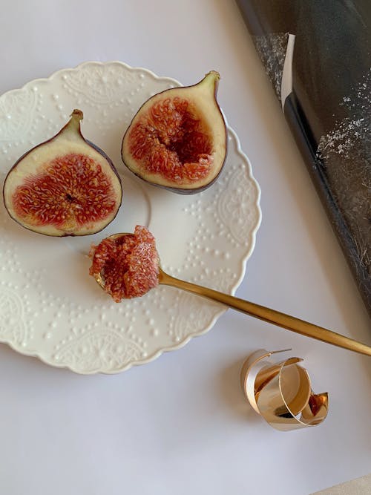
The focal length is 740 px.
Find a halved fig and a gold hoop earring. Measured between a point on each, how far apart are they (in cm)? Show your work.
Halved fig: pixel (178, 137), depth ≈ 31.1 cm
Gold hoop earring: pixel (282, 392), depth ≈ 29.6 cm
Difference in the image plane ≈ 11.2 cm
Depth difference = 31.1 − 29.6 = 1.5 cm
Straight-line distance = √(difference in the image plane² + depth difference²) = √(11.2² + 1.5²) = 11.3 cm
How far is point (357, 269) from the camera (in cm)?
30.9
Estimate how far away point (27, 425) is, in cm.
29.8
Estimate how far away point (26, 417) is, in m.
0.298
